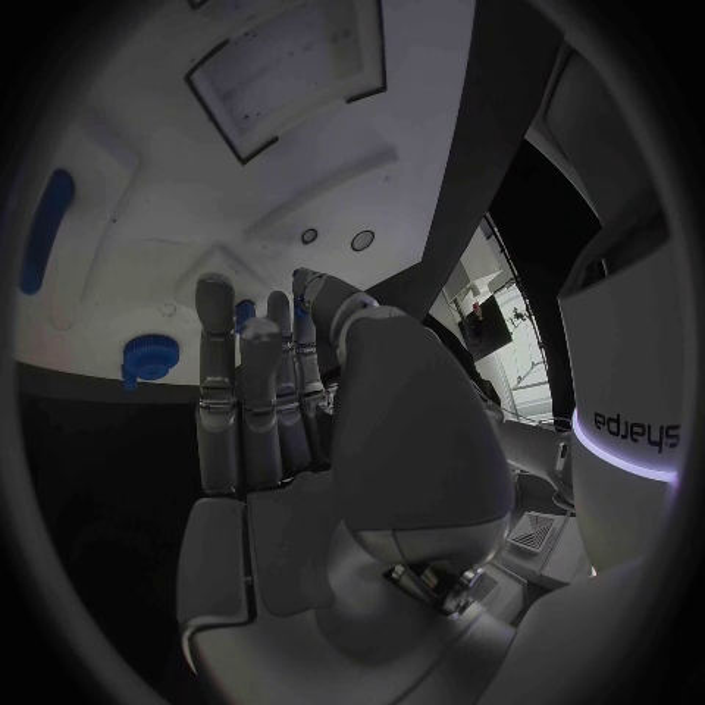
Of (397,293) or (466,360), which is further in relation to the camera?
(466,360)

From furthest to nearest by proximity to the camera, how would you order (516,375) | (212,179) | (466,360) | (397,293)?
1. (516,375)
2. (466,360)
3. (397,293)
4. (212,179)

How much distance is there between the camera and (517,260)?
2.760 ft

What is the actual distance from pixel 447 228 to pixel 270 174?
20.7 cm

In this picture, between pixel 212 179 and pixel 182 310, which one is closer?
pixel 212 179

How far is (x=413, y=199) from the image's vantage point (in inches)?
5.63

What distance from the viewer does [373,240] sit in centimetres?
16.6

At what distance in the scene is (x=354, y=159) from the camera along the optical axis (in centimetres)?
9.4

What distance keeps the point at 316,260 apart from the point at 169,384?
0.259 metres

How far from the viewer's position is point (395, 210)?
0.146 metres

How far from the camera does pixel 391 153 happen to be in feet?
0.322

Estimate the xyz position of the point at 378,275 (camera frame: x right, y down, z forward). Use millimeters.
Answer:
(38, -75, 233)

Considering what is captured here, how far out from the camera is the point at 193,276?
0.358 feet

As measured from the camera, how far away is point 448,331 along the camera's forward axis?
4.762 feet

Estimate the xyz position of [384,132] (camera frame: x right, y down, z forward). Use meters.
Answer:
(0.021, -0.100, 0.085)

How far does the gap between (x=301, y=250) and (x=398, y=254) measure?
120mm

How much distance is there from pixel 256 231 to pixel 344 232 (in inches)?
2.63

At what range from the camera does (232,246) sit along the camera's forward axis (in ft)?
0.359

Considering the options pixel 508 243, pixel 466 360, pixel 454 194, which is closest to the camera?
pixel 454 194

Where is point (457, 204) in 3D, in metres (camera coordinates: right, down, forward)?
(0.119, -0.127, 0.171)

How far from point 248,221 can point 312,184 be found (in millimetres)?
42

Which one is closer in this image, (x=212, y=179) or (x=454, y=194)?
(x=212, y=179)

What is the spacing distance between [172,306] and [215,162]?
0.331 ft
